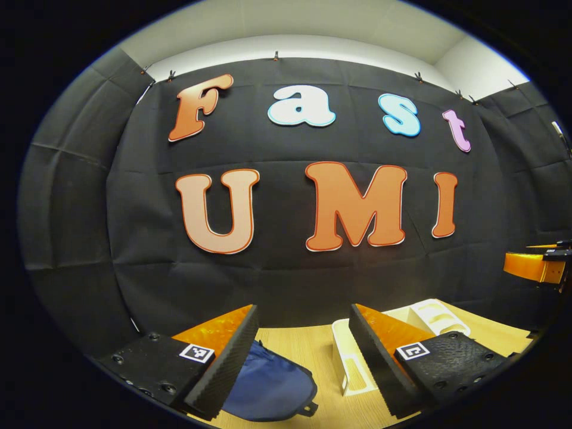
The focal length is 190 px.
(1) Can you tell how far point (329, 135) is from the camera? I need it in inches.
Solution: ~27.3 inches
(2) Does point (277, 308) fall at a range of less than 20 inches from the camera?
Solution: no
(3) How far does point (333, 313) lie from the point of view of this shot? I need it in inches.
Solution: ~27.5 inches
